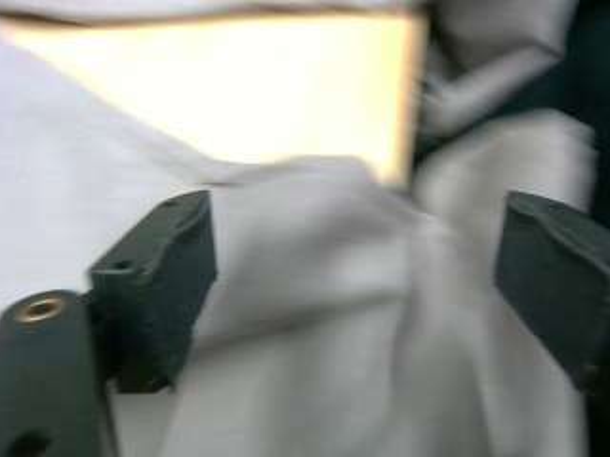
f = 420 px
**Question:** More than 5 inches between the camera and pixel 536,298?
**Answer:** no

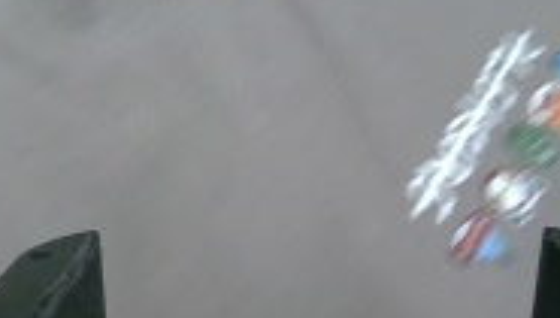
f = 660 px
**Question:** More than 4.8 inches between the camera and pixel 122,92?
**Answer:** yes

